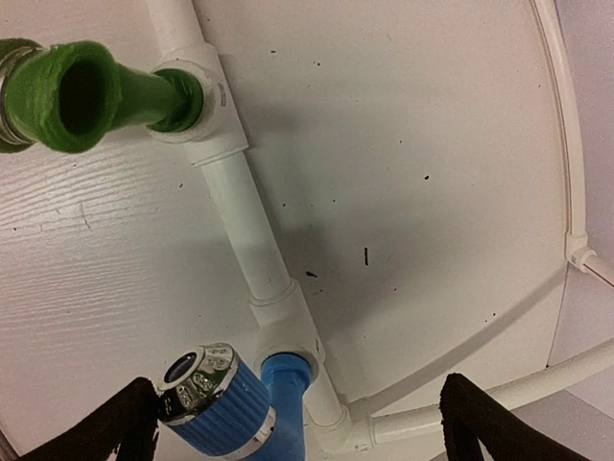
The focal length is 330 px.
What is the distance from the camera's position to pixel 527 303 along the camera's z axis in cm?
34.8

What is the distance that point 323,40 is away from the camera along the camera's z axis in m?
0.201

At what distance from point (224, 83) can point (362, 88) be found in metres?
0.099

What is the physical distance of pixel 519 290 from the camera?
13.14 inches

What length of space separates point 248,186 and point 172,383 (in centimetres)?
12.2

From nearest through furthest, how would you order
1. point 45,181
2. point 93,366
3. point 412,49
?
point 45,181 < point 93,366 < point 412,49

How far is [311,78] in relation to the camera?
0.203m

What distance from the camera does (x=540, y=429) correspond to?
362 millimetres

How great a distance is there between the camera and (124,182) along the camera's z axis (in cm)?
17.6

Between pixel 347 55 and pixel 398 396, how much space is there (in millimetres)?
305

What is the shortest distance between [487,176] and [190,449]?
0.361 meters

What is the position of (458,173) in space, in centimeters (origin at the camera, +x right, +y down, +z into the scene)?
(13.7, -5.0, 26.2)

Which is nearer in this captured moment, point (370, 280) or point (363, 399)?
point (370, 280)

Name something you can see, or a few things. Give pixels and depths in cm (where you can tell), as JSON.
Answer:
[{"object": "blue faucet", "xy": [225, 408], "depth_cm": 9.0}, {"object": "green faucet", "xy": [82, 90]}]

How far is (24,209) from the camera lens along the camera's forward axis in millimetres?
155

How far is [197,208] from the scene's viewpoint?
19.5cm

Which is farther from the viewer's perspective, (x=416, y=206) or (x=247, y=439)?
(x=416, y=206)

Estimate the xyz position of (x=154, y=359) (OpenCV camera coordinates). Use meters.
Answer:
(-0.100, 0.088, 0.202)
